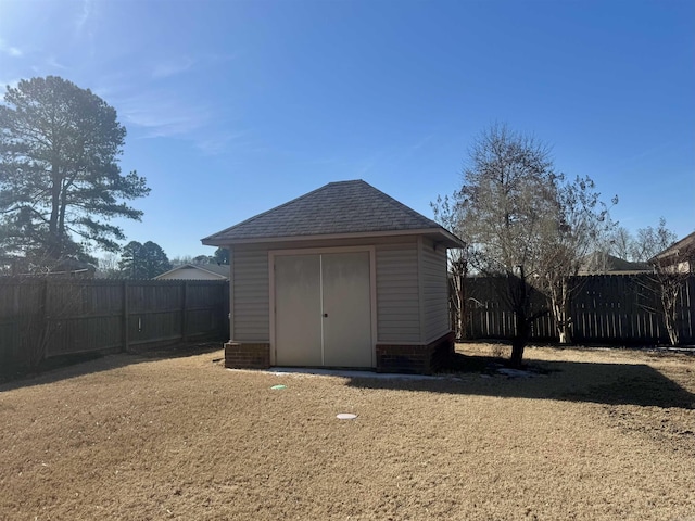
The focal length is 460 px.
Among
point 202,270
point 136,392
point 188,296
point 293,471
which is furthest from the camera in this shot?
point 202,270

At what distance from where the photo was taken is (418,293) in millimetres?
7707

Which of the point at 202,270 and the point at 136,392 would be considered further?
the point at 202,270

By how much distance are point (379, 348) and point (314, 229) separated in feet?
7.72

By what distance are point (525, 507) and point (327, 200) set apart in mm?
7151

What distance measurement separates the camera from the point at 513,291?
8.73 m

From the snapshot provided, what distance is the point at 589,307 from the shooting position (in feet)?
38.6

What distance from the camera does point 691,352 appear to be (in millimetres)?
10148

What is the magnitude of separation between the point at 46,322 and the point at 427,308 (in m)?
7.20

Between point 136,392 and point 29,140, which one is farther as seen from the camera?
point 29,140

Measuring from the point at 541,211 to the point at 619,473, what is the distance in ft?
37.0

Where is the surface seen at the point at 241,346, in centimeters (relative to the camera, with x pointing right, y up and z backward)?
(-197, -160, -852)

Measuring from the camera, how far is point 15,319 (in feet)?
28.0

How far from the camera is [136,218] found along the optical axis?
73.6 feet

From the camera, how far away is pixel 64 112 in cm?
1964

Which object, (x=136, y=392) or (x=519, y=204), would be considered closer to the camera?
(x=136, y=392)

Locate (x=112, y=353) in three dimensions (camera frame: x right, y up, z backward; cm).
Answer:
(-547, -216, -1068)

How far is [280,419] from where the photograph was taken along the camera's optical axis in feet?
16.4

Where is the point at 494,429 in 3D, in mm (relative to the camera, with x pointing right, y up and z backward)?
(1501, -1722, -4680)

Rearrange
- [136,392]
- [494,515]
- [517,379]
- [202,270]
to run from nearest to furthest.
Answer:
[494,515], [136,392], [517,379], [202,270]

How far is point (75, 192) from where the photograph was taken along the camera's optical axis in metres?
20.6

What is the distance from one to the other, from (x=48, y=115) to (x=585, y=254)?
2129 centimetres

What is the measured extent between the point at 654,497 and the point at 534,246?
10.6m
